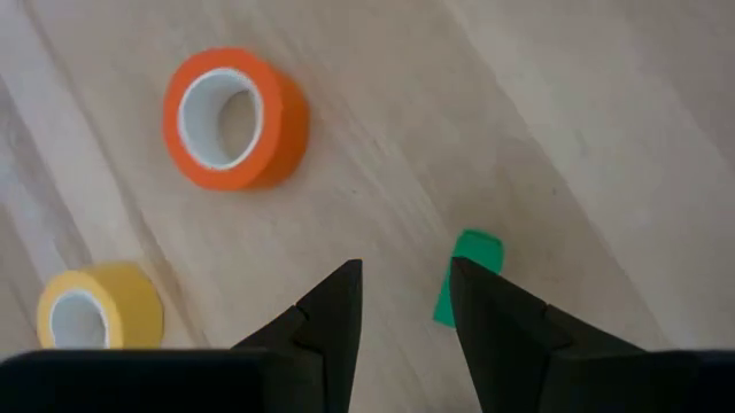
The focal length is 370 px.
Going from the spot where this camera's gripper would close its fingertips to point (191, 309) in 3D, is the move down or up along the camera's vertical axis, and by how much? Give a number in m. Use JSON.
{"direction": "down", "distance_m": 0.035}

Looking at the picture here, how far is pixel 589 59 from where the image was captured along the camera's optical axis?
0.137m

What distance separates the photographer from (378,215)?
0.536ft

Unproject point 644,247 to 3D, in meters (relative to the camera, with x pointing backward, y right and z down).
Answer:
(-0.135, 0.101, 0.014)

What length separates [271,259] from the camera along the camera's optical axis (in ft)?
0.591

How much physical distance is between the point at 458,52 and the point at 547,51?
3.3 centimetres

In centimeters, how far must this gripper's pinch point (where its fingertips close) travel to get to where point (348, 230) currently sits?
6.3

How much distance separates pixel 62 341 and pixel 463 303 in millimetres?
219

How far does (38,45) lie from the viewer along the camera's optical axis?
8.57 inches

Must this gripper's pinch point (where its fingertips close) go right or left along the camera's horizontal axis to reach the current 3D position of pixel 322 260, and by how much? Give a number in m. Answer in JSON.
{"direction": "left", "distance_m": 0.032}

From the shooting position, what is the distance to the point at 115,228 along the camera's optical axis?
0.208m

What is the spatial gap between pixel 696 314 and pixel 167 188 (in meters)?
0.238

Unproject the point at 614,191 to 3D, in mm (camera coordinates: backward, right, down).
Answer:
(-137, 91, -7)

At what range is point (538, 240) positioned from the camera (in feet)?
0.477

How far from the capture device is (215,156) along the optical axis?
0.170m

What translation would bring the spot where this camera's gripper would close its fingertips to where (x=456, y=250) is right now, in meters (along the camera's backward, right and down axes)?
(-0.028, 0.022, -0.003)

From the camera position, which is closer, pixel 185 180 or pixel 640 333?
pixel 640 333

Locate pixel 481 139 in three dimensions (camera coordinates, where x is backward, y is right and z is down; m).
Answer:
(-0.149, 0.045, -0.028)

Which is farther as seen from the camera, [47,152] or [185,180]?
[47,152]

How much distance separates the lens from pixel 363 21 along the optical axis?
0.161 m

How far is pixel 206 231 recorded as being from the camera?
190 mm

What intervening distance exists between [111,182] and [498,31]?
21.2cm

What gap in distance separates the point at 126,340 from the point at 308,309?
0.537 ft

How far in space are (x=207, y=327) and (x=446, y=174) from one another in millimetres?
144

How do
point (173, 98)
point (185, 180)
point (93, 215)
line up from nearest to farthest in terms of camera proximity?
point (173, 98) < point (185, 180) < point (93, 215)

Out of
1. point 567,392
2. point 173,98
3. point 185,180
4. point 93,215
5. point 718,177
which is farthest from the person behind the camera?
point 93,215

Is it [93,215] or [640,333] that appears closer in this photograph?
[640,333]
